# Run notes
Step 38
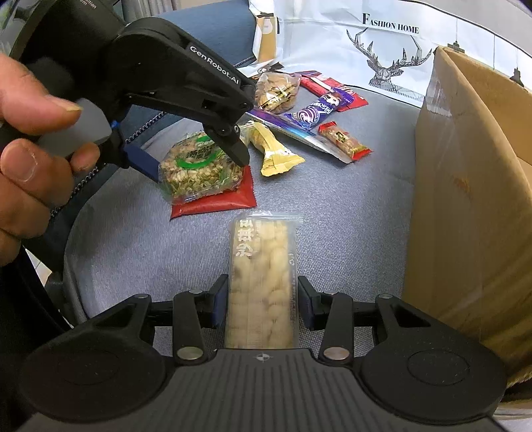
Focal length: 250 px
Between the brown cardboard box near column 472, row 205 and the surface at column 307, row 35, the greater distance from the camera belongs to the surface at column 307, row 35.
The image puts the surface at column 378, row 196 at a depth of two hundred twenty-one millimetres.
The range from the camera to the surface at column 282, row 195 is two hundred twenty-seven millimetres.
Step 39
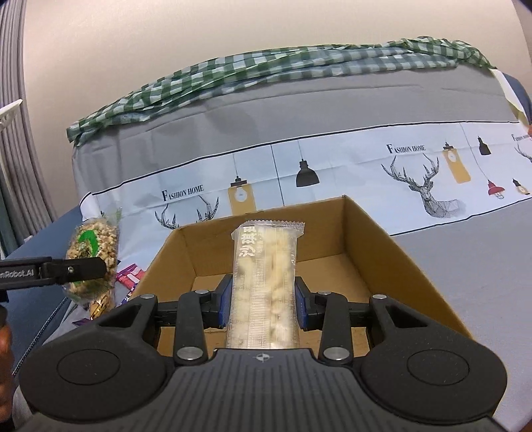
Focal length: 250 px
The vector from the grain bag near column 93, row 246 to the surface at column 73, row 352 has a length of one hundred seventy-five millimetres.
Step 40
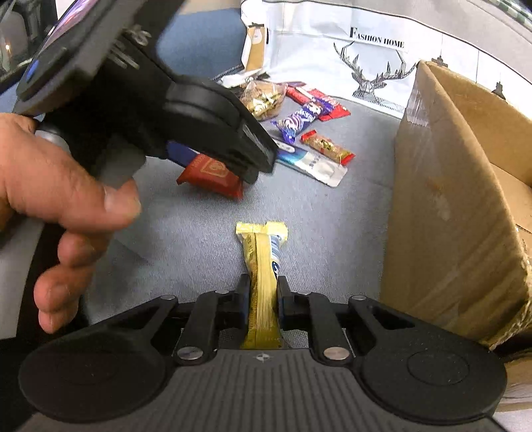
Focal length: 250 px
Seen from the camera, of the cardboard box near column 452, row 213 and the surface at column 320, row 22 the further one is the surface at column 320, row 22.
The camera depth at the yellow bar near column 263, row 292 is one hundred twenty-two millimetres.
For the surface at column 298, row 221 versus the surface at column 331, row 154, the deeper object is the surface at column 331, row 154.
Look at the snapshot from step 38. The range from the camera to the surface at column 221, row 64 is one hundred thirteen millimetres.
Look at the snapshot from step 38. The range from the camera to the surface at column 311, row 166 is two hundred forty-eight millimetres.
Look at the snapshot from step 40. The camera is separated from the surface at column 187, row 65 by three hundred seventeen millimetres.
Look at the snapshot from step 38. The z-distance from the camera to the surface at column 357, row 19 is three hundred eighty-one millimetres.
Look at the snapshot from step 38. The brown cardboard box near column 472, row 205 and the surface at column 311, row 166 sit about one hundred seventy-seven millimetres from each other.
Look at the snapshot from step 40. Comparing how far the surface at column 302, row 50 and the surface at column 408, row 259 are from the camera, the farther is the surface at column 302, row 50.
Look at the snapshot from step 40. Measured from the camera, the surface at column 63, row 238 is seventy-eight millimetres away.
